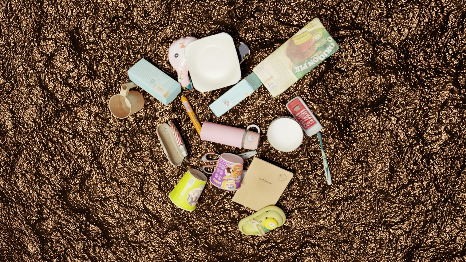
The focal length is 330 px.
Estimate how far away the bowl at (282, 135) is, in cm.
109.1
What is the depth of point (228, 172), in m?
1.093
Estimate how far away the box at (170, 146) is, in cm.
119.8
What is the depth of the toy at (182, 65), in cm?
110.2
